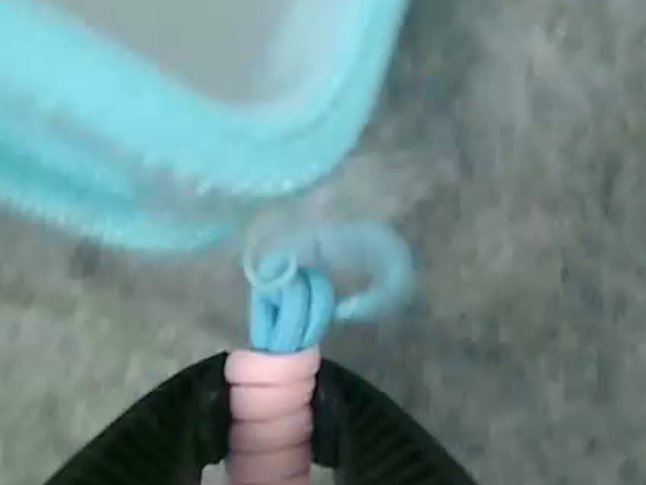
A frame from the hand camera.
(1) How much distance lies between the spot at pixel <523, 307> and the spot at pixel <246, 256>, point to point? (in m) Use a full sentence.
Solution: The 3D distance between the spot at pixel <523, 307> and the spot at pixel <246, 256> comes to 0.071 m.
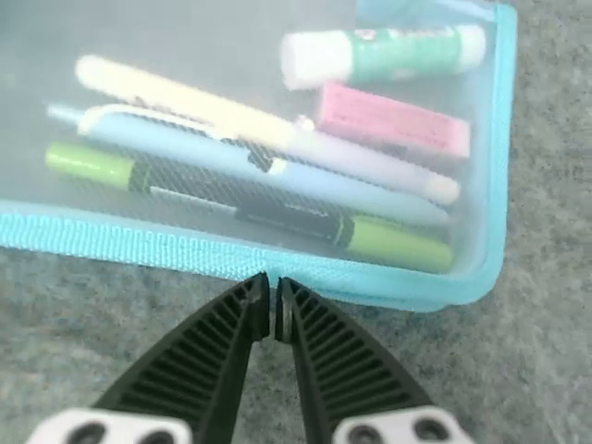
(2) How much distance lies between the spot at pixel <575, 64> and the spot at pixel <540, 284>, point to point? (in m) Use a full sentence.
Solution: The 3D distance between the spot at pixel <575, 64> and the spot at pixel <540, 284> comes to 0.120 m.
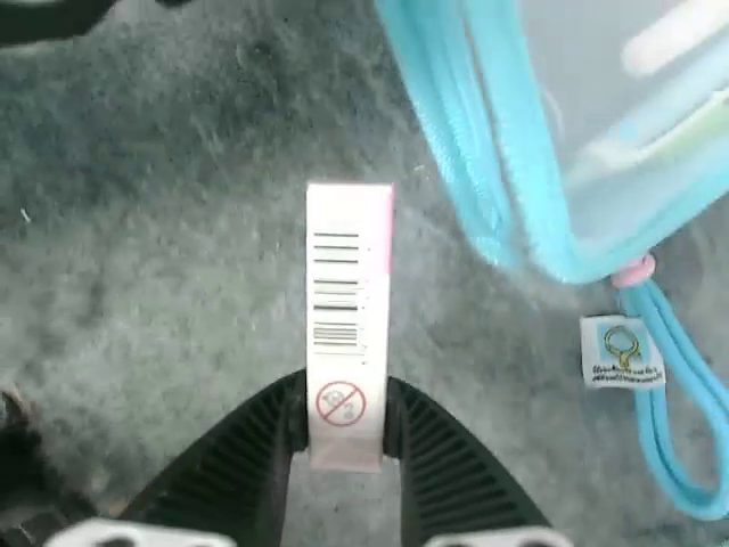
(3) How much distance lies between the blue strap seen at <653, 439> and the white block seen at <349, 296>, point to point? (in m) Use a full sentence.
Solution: The 3D distance between the blue strap seen at <653, 439> and the white block seen at <349, 296> comes to 0.181 m.
